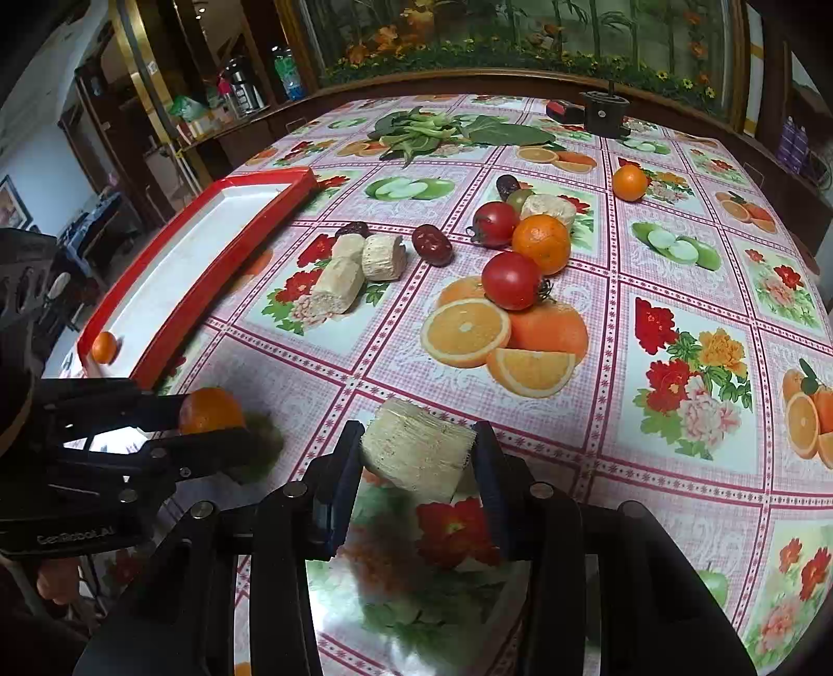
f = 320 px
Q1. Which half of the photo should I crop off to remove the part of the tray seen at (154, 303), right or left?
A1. left

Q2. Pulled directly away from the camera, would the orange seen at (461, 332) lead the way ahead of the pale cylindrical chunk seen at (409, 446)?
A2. yes

